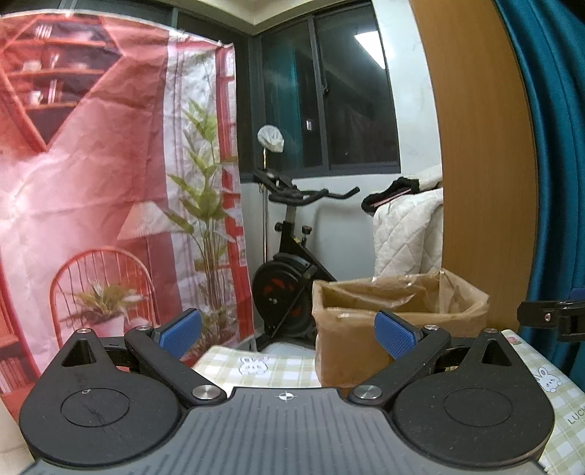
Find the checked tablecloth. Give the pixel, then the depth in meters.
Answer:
[272, 367], 0.630 meters

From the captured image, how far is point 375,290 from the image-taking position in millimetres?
569

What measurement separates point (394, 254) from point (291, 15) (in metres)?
1.857

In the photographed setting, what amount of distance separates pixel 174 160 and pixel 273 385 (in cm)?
85.9

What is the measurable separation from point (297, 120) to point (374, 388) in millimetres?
1980

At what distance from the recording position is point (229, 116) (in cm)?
115.5

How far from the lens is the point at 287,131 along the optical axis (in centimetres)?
186.2

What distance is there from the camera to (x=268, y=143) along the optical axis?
177.8cm

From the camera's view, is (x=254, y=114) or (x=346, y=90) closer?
(x=346, y=90)

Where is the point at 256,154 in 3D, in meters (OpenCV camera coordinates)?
(-0.220, -0.668, 1.910)

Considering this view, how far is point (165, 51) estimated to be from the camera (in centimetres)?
82.4

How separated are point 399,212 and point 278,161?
114.5 cm

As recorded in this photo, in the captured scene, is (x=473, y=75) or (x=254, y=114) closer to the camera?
(x=473, y=75)

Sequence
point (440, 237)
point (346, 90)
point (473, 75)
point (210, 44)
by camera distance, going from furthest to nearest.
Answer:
point (346, 90) → point (210, 44) → point (440, 237) → point (473, 75)

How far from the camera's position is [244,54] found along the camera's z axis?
1.737 meters

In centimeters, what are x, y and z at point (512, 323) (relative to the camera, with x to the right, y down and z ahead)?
(72.1, 24.6, 62.2)

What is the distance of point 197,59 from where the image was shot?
968mm

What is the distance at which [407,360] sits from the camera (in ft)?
0.240
